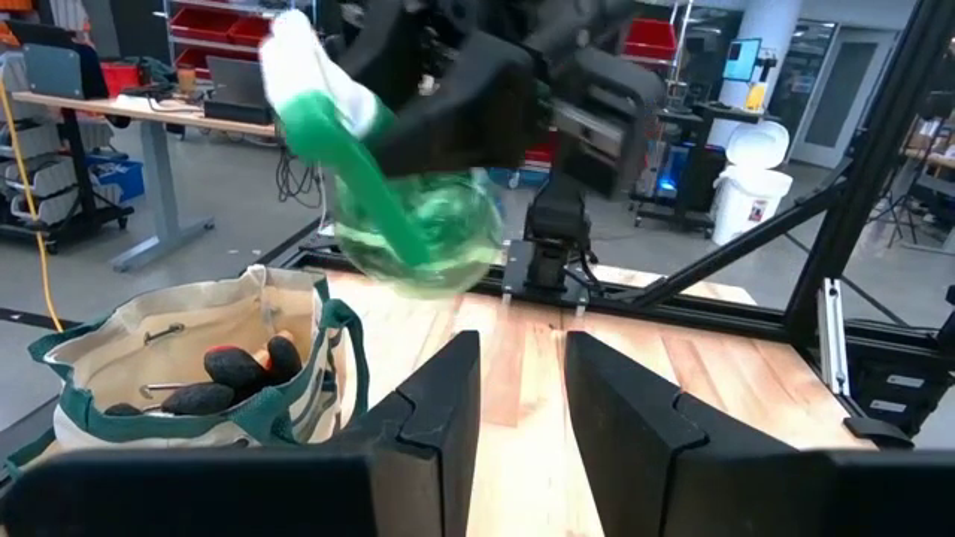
With 0.4 m more along my pointing direction, would I still be short of the bag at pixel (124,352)? -> No.
Is the bag on the left or right of the gripper as seen in the photo? -> Left.
